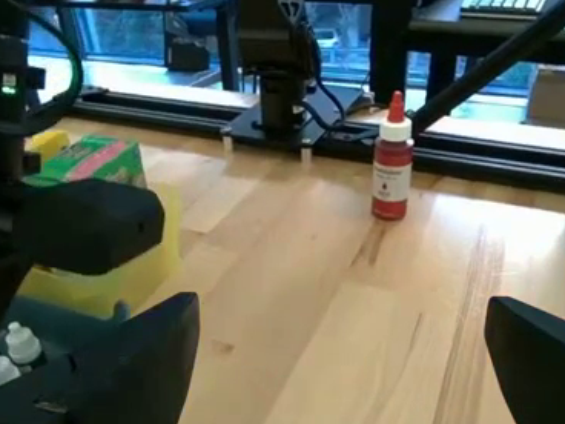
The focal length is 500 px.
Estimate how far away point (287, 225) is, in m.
0.481
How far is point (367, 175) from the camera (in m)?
0.559
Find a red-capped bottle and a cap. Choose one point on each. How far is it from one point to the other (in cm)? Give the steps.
Red-capped bottle: at (393, 142), depth ≈ 44.2 cm
Cap: at (22, 340), depth ≈ 30.5 cm
Offset across the image ≈ 29.5 cm
Depth offset = 44.2 - 30.5 = 13.7 cm
Straight-line distance = √(offset across the image² + depth offset²) = √(29.5² + 13.7²) = 32.5 cm
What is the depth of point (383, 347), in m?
0.347
